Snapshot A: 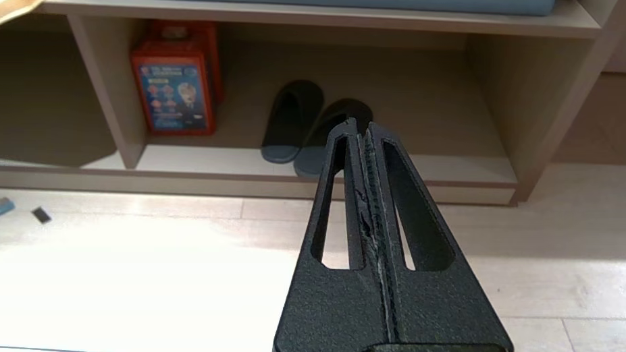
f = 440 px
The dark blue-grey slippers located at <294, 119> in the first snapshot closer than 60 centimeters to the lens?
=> No.
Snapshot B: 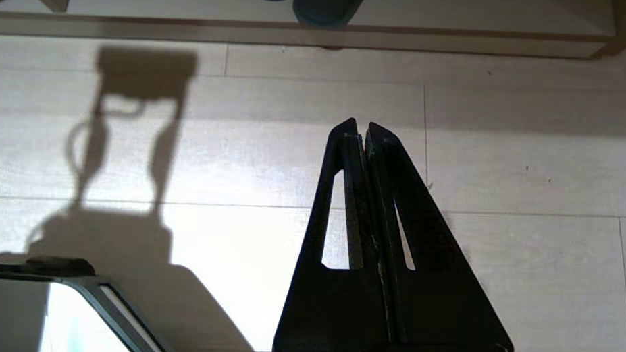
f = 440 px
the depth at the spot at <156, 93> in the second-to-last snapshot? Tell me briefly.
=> 88.5 centimeters or so.
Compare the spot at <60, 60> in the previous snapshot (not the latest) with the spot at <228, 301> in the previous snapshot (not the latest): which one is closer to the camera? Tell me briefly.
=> The spot at <228, 301> in the previous snapshot (not the latest) is in front.
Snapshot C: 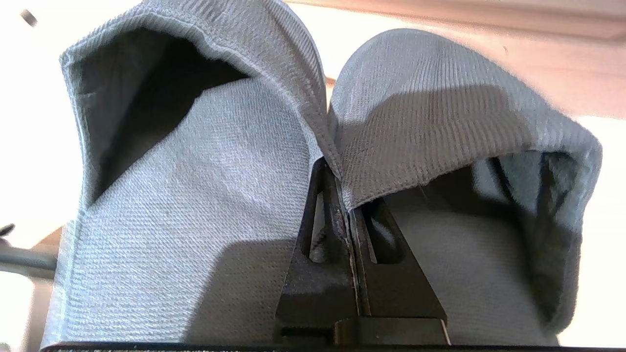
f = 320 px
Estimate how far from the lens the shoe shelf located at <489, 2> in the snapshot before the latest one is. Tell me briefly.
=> That's 60.9 centimeters.
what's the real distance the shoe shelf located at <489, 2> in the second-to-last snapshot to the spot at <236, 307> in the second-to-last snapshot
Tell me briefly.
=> About 56.8 centimeters, straight-line.
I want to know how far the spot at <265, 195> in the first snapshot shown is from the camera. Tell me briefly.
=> Somewhere near 94.4 centimeters.
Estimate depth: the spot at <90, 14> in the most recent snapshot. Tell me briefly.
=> 53.8 centimeters, roughly.
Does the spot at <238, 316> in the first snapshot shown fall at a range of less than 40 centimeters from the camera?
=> No.
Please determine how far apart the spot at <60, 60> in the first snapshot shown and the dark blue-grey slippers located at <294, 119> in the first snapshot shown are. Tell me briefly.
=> My estimate is 63.8 centimeters.
